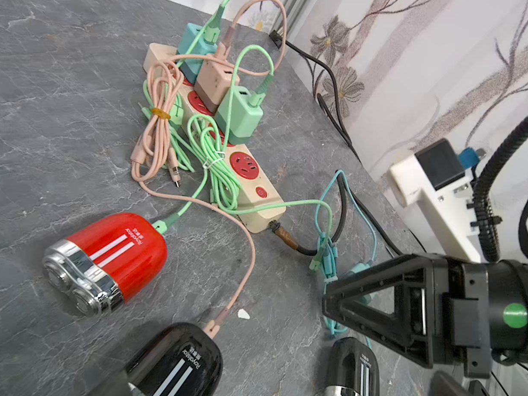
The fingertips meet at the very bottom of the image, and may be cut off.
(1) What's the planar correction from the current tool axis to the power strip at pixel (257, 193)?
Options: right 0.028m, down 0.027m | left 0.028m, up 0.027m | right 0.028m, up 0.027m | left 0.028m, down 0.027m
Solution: left 0.028m, down 0.027m
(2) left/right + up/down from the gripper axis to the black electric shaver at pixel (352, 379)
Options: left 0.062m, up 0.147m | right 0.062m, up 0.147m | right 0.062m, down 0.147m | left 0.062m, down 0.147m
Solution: right 0.062m, down 0.147m
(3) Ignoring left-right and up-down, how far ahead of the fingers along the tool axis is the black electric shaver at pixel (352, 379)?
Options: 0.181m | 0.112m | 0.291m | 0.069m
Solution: 0.112m
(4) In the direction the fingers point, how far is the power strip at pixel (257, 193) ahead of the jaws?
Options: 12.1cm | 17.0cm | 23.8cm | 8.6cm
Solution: 23.8cm
